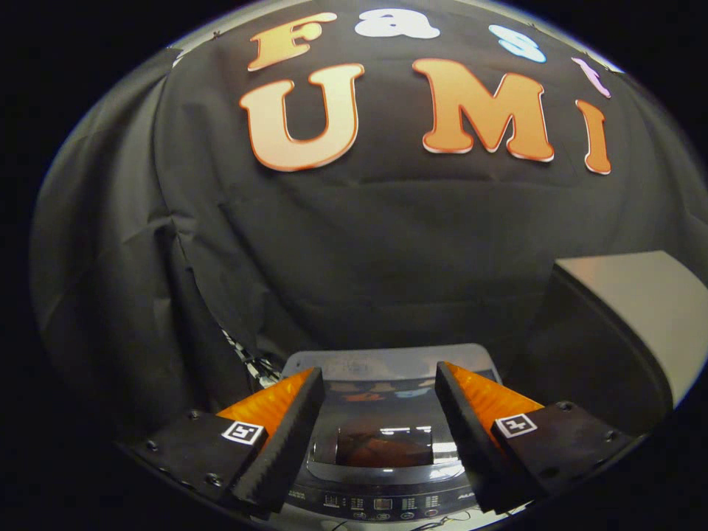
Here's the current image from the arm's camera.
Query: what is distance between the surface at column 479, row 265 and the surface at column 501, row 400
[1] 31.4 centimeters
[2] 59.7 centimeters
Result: [2] 59.7 centimeters
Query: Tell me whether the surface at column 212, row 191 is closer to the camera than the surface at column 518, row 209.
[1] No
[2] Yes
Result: [1] No
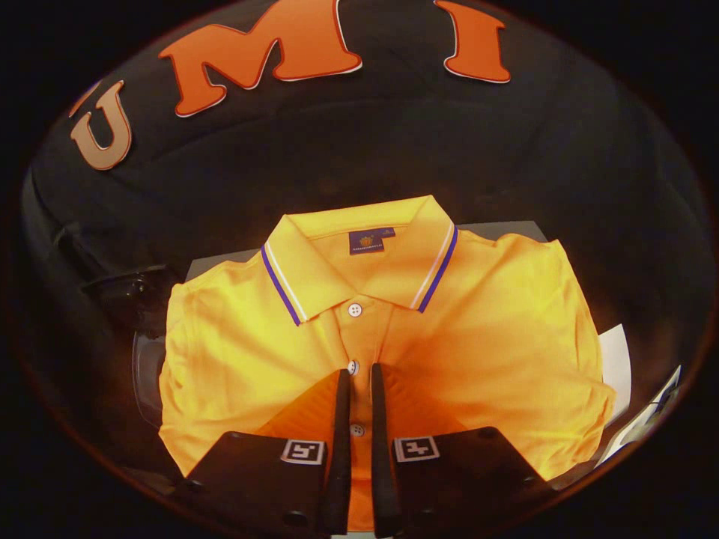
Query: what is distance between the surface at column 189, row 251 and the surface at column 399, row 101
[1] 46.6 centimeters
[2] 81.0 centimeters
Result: [2] 81.0 centimeters
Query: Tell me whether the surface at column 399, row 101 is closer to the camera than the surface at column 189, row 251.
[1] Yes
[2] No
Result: [1] Yes
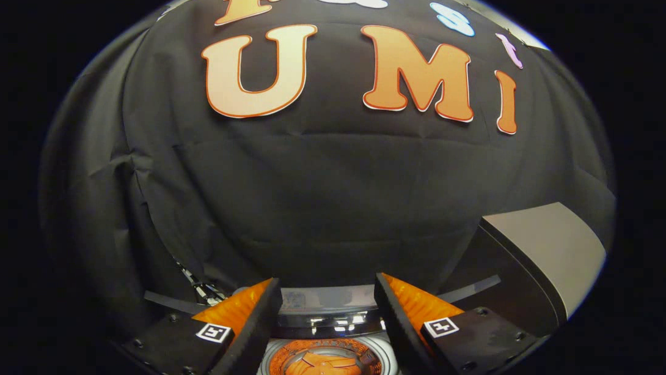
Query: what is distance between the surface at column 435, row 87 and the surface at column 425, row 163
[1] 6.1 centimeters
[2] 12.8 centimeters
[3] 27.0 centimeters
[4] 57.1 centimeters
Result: [3] 27.0 centimeters
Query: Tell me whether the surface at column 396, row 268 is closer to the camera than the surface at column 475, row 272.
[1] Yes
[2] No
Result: [2] No
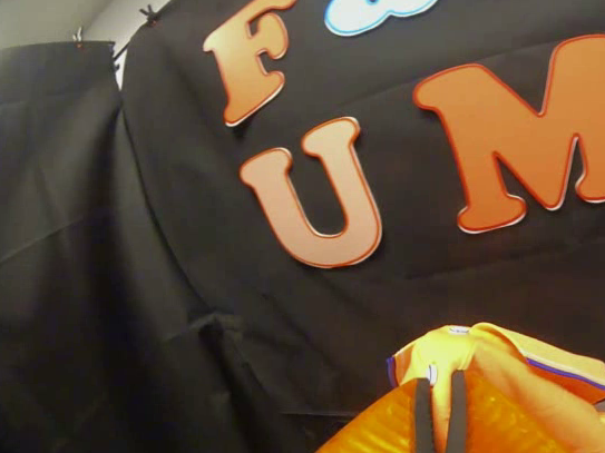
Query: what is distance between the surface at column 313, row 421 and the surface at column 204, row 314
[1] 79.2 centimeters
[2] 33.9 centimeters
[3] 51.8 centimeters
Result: [3] 51.8 centimeters
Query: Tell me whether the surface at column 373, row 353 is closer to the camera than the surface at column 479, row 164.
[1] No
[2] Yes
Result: [1] No
